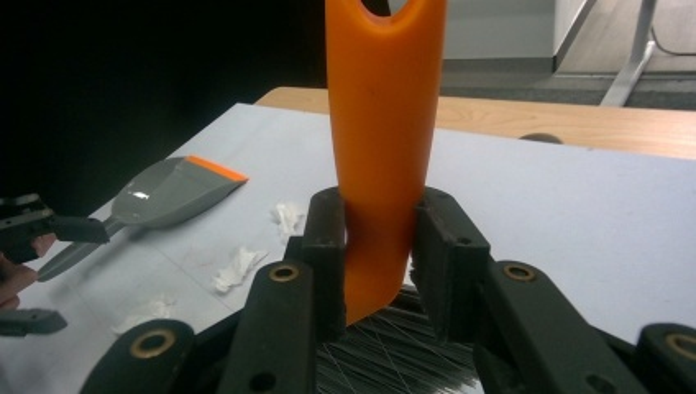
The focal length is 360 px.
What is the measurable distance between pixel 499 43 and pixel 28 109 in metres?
1.652

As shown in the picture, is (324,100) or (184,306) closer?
(184,306)

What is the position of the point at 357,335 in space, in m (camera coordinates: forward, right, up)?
(0.269, 0.008, -0.104)

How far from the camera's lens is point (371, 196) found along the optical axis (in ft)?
0.297

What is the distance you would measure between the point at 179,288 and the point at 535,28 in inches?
65.07

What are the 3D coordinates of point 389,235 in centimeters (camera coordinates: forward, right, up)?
(9.6, 1.2, -1.0)

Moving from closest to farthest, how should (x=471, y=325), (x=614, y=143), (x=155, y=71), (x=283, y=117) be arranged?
(x=471, y=325)
(x=614, y=143)
(x=283, y=117)
(x=155, y=71)

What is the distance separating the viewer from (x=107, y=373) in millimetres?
51

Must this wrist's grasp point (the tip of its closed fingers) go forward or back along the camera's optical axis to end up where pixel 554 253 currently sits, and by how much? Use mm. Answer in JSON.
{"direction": "forward", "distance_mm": 154}

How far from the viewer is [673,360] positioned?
5.2 cm

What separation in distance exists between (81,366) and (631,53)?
5.928 ft

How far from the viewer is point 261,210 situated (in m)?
0.426

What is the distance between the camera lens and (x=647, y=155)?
0.996 feet

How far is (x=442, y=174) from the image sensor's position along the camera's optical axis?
1.204ft

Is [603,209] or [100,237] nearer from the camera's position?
[603,209]

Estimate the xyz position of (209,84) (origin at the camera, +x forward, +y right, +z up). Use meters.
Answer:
(0.826, -0.319, 0.264)

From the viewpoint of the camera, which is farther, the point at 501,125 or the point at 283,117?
the point at 283,117

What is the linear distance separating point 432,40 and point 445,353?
222 mm

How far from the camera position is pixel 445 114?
0.477 m

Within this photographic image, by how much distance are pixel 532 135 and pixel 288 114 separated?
0.369 metres

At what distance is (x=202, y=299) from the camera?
35.3 cm

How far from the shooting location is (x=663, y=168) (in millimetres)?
289

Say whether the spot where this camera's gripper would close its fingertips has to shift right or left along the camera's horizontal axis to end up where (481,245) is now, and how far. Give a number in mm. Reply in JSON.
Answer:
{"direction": "right", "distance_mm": 19}

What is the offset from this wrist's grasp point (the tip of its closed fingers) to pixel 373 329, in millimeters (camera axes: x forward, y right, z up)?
(157, 11, -91)

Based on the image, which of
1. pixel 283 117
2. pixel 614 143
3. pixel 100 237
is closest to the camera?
pixel 100 237

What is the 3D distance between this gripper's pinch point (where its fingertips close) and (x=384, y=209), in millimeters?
21

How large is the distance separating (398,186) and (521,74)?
5.869 ft
